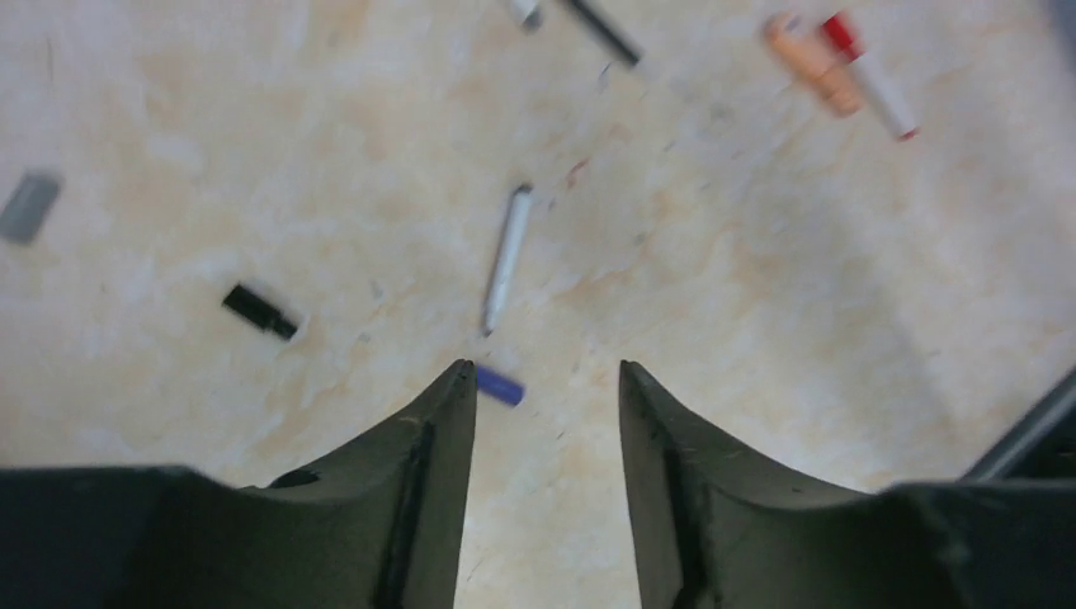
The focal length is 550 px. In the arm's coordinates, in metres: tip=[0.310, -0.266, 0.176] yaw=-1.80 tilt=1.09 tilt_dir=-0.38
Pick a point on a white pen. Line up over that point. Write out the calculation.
White pen: pixel (520, 199)
Spot straight below the gripper: (469, 394)
Error right in the picture: about 0.024 m
Error up in the picture: about 0.105 m
Picture right, in the arm's axes = (cos(yaw), sin(yaw)) = (cos(-1.80), sin(-1.80)) = (-0.227, -0.974)
Picture up, in the arm's axes = (-sin(yaw), cos(yaw)) = (0.974, -0.227)
Move = error right * picture right + error up * picture up = 0.024 * (-0.227, -0.974) + 0.105 * (0.974, -0.227) = (0.097, -0.047) m
New position = tip + move = (0.310, -0.266) + (0.097, -0.047) = (0.407, -0.313) m
Distance to move = sqrt(0.097^2 + (-0.047)^2) = 0.108 m
Lined up before moving (within 0.02 m)? 0.108 >= 0.02, so no
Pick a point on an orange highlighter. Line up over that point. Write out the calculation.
Orange highlighter: pixel (797, 45)
Spot straight below the gripper: (469, 394)
Error right in the picture: about 0.210 m
Error up in the picture: about 0.232 m
Picture right, in the arm's axes = (cos(yaw), sin(yaw)) = (cos(-1.80), sin(-1.80)) = (-0.227, -0.974)
Picture up, in the arm's axes = (-sin(yaw), cos(yaw)) = (0.974, -0.227)
Move = error right * picture right + error up * picture up = 0.210 * (-0.227, -0.974) + 0.232 * (0.974, -0.227) = (0.178, -0.257) m
New position = tip + move = (0.310, -0.266) + (0.178, -0.257) = (0.488, -0.523) m
Distance to move = sqrt(0.178^2 + (-0.257)^2) = 0.313 m
Lined up before moving (within 0.02 m)? 0.313 >= 0.02, so no
